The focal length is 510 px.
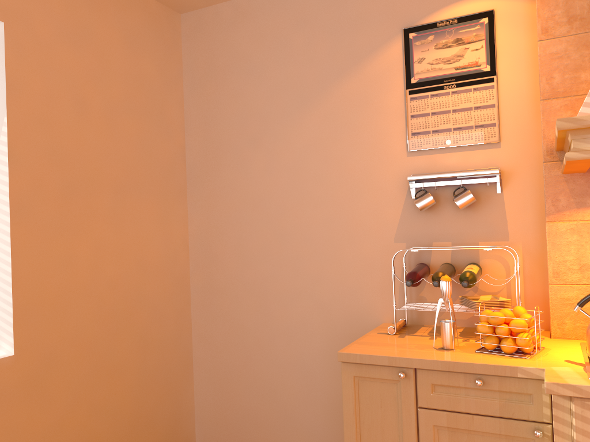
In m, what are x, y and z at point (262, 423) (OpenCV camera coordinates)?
(-0.18, 1.14, 2.87)

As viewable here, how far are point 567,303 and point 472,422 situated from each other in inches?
26.0

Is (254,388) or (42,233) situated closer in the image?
(42,233)

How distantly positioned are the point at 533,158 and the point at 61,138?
211 cm

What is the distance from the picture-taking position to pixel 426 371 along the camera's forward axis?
1866 mm

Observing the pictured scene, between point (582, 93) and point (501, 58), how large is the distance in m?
0.41

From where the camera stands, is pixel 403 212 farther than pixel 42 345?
Yes

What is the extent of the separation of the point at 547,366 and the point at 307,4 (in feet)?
6.86

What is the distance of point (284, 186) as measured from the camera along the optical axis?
2802 millimetres

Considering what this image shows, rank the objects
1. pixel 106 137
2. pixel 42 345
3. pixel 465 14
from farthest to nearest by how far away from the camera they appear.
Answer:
pixel 106 137 > pixel 465 14 > pixel 42 345

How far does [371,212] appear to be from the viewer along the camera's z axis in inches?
102

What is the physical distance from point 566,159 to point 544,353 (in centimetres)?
73

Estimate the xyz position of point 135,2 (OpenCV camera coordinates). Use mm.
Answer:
(-865, -1187, 2774)

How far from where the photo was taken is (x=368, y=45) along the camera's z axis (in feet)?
8.47

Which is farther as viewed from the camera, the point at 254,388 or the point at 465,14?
the point at 254,388

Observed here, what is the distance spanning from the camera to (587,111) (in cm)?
160

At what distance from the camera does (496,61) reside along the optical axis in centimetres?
231

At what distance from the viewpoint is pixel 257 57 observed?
2.87 m

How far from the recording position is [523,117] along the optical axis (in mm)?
2265

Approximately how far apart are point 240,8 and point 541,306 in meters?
2.22

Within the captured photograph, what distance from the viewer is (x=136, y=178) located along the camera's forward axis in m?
2.73

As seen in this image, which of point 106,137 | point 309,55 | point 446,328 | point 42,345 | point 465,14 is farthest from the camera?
point 309,55

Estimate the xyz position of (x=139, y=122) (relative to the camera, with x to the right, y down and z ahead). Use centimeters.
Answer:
(-84, -53, 276)
